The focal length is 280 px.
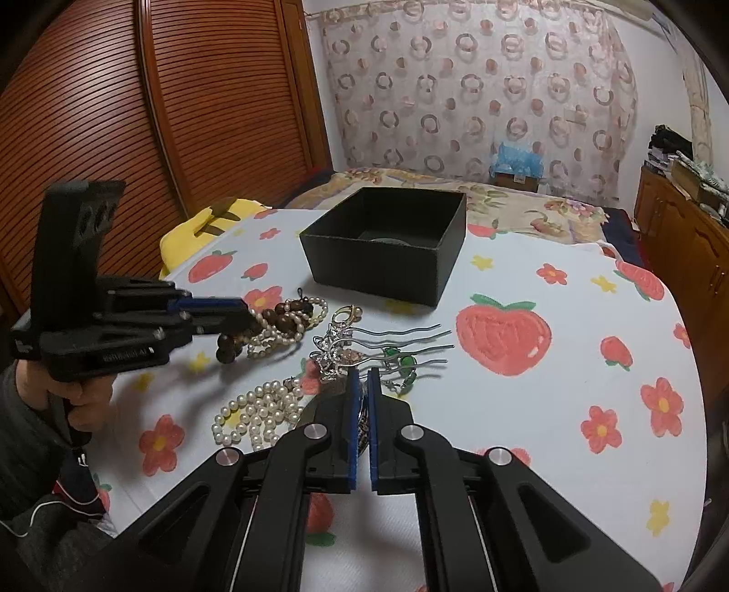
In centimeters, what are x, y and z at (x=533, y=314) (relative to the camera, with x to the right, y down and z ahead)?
(14.3, 0.6, 20.5)

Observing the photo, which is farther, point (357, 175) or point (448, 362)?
point (357, 175)

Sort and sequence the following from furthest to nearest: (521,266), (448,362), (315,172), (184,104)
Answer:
1. (315,172)
2. (184,104)
3. (521,266)
4. (448,362)

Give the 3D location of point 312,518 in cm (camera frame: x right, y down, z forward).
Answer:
(-2.8, 11.8, 12.2)

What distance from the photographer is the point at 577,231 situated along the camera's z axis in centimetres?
81.4

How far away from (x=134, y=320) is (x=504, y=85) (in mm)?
2155

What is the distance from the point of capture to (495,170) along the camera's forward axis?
1585 mm

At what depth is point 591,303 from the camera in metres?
0.199

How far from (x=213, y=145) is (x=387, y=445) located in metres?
1.114

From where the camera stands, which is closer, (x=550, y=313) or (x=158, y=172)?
(x=550, y=313)

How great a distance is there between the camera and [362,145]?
2.049m

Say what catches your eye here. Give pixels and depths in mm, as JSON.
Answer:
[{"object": "open black box", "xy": [387, 246], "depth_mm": 210}, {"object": "strawberry-and-flower tablecloth", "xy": [570, 364], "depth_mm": 163}]

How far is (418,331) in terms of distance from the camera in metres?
0.215

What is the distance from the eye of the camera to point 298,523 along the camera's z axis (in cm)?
4.8

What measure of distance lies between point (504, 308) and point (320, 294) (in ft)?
0.556

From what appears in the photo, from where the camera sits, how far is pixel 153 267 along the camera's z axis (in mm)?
763

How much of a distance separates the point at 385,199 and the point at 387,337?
0.182 m

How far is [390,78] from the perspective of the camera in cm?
154.9
